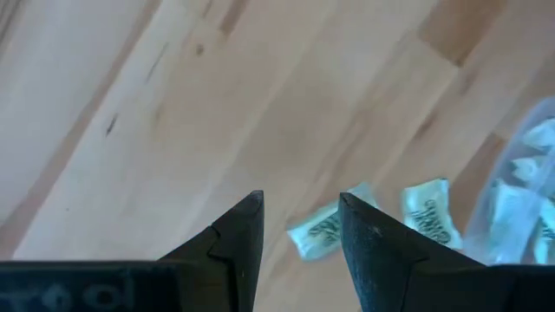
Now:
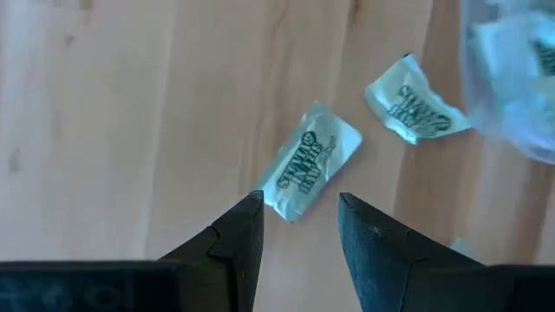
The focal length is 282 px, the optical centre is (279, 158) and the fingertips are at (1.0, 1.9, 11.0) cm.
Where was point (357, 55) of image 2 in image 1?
[409, 161]
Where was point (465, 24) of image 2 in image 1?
[494, 175]
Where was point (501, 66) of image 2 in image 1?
[503, 219]
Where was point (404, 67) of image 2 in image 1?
[437, 186]
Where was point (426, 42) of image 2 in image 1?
[461, 174]
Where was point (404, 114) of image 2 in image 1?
[421, 220]
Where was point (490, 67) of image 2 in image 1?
[495, 215]
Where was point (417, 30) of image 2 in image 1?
[459, 163]
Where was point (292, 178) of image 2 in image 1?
[322, 231]
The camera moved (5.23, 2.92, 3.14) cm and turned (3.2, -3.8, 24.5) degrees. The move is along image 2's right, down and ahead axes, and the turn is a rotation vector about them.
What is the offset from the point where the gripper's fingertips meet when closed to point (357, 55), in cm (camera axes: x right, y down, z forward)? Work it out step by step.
Same point in image 1: (409, 161)
Lens distortion: small
Corrected for the turn = (409, 161) rotated by (-3.2, 3.8, -24.5) degrees = (424, 117)
Shift in x = 424 - 357 = 67 px
Pixels from centre = 424 - 279 = 145 px
Depth = (focal length * move right - pixels from centre * move ahead) / shift = (282 * 5.23 - 145 * 3.14) / 67 = (1474.86 - 455.3) / 67 = 1019.56 / 67 = 15.2 cm
Right of the camera = (x - centre x) * depth / focal length = (357 - 279) * 15.2 / 282 = 4.2 cm
Down from the camera = (y - centre y) * depth / focal length = (55 - 158) * 15.2 / 282 = -5.6 cm
Offset = (right, down, depth) - fingertips = (4.2, -5.6, 15.2) - (1.0, 1.9, 11.0) = (3.2, -7.5, 4.2) cm
Between the fingers? no
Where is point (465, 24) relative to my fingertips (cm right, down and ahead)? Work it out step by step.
Same point in image 1: (494, 175)
Lens distortion: small
Corrected for the turn = (494, 175) rotated by (-3.2, 3.8, -24.5) degrees = (514, 92)
Shift in y = 92 - 24 = 68 px
Pixels from centre = 92 - 158 = -66 px
Depth = (focal length * move down - pixels from centre * move ahead) / shift = (282 * 2.92 - (-66) * 3.14) / 68 = (823.44 - (-207.24)) / 68 = 1030.68 / 68 = 15.2 cm
Right of the camera ~ 10.2 cm
Down from the camera ~ -7.3 cm
Offset = (right, down, depth) - fingertips = (10.2, -7.3, 15.2) - (1.0, 1.9, 11.0) = (9.2, -9.2, 4.2) cm
Between the fingers? no
